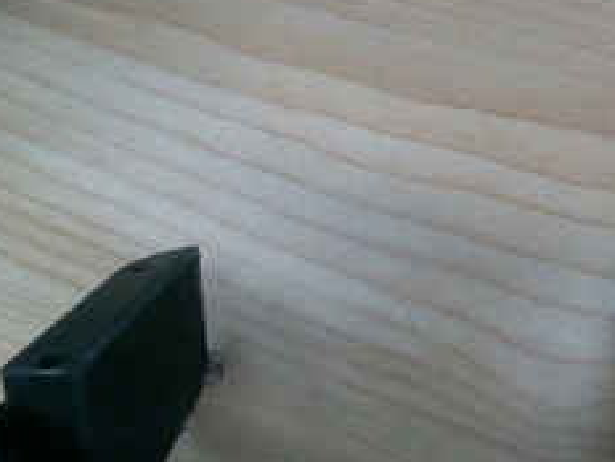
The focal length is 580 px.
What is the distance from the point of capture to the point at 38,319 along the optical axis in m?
0.11

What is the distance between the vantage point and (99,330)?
68 millimetres

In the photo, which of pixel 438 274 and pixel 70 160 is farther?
pixel 70 160

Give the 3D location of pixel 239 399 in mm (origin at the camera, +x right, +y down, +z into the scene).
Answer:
(-12, 29, 101)

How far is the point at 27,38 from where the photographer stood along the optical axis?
0.500ft

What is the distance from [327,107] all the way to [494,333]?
0.205ft

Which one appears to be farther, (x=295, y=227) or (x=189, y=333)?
(x=295, y=227)

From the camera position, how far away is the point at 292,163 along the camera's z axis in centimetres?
12.5

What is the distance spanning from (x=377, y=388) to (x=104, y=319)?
4.9cm

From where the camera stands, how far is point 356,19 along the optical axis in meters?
0.14

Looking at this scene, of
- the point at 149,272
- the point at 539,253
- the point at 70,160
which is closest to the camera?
the point at 149,272

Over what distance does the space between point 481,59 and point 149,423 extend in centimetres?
10.7

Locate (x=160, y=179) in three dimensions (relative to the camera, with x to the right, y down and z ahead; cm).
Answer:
(-3.1, -1.1, 12.7)

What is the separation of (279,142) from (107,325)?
6.8cm

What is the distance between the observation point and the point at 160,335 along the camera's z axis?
3.07 inches

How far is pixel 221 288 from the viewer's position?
0.11 meters

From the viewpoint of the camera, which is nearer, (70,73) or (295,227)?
(295,227)

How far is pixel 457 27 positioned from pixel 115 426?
11.8 cm

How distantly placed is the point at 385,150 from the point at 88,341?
0.08 m

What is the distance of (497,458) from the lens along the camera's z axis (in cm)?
9.0

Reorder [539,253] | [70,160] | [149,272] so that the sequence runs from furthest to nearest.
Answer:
[70,160] → [539,253] → [149,272]

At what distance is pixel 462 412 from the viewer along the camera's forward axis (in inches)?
3.74

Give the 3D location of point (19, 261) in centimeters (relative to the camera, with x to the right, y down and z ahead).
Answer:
(-5.6, 0.6, 12.1)
